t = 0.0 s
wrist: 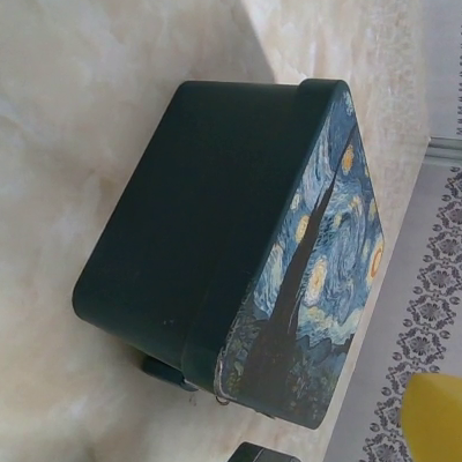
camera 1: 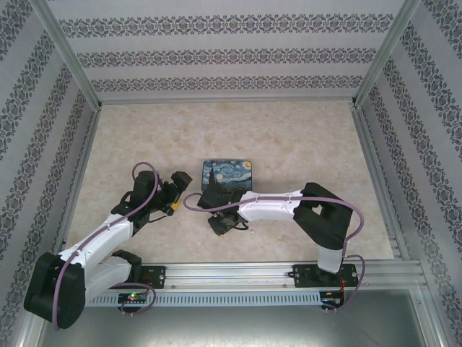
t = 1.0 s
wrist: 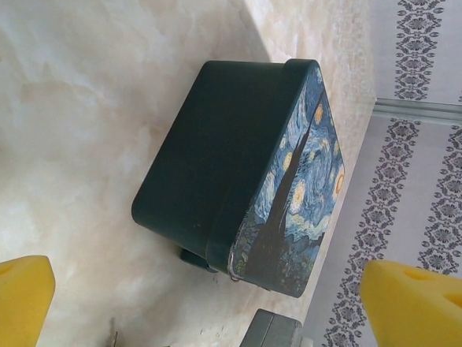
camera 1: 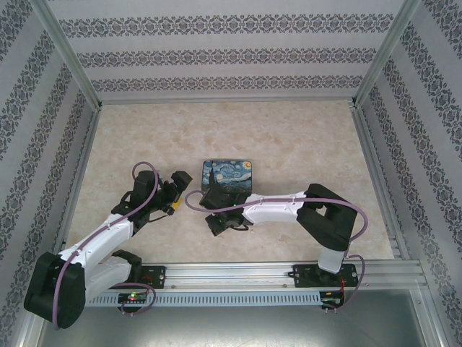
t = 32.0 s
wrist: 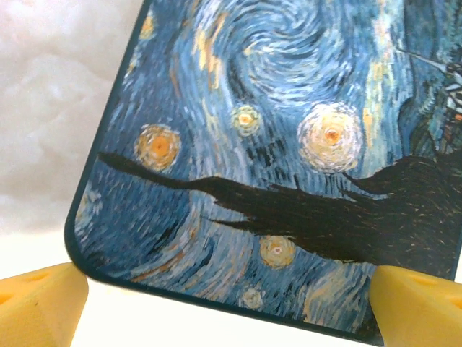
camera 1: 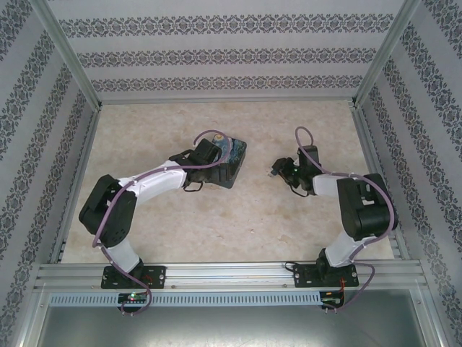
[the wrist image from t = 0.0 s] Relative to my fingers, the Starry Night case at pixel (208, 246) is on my right.
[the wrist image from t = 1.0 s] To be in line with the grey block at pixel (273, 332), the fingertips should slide 3 centimeters to the right.
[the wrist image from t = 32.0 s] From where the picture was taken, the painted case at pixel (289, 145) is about 9 centimeters away.
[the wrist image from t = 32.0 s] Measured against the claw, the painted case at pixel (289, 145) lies right.
